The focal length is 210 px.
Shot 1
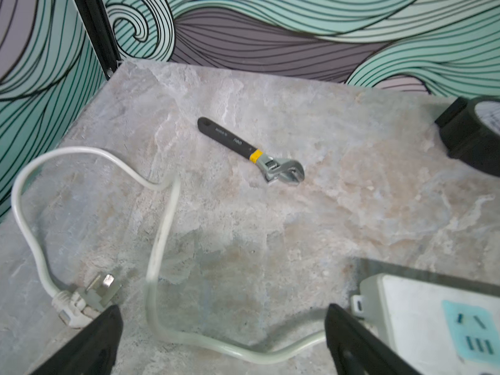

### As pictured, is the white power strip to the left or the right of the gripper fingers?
right

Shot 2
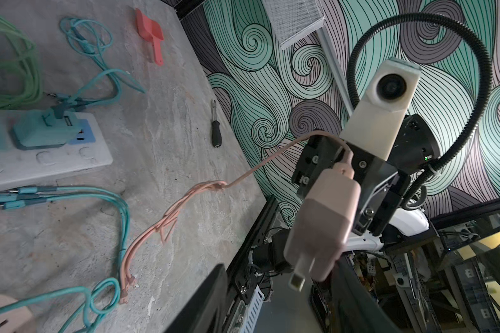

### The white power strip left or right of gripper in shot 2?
left

